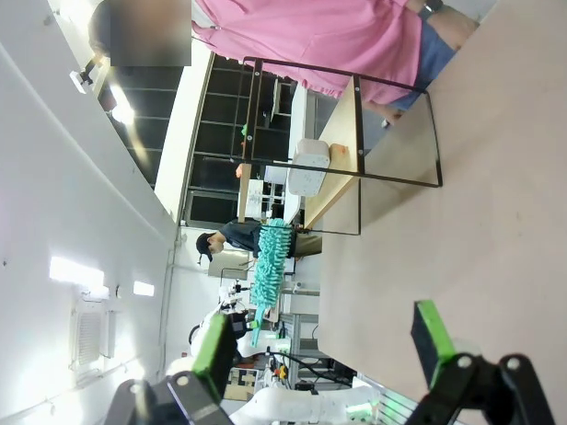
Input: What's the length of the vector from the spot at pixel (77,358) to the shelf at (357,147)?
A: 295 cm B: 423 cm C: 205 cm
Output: A
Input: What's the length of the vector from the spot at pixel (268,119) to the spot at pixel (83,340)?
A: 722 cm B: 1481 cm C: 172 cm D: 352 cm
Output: D
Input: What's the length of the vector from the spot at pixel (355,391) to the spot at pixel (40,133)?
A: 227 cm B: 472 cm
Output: A
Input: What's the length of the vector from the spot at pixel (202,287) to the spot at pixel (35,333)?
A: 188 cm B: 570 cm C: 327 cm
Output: C
